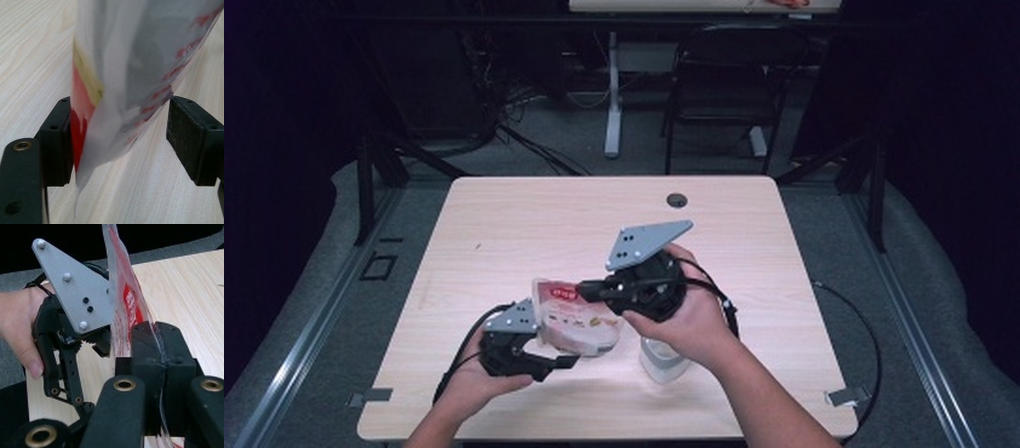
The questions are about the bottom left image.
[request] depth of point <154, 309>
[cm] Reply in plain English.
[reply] Point <154, 309> appears at a camera distance of 46.8 cm.
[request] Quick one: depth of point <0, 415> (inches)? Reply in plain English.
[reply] Point <0, 415> is at a depth of 17.0 in.
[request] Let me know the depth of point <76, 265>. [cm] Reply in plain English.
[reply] The camera sees point <76, 265> at a depth of 19.8 cm.
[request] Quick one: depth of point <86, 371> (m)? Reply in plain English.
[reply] The distance between the lens and point <86, 371> is 0.396 m.
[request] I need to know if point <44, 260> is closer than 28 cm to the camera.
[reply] Yes.
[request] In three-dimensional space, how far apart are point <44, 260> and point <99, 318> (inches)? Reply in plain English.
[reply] The estimated distance from point <99, 318> to point <44, 260> is 2.4 in.
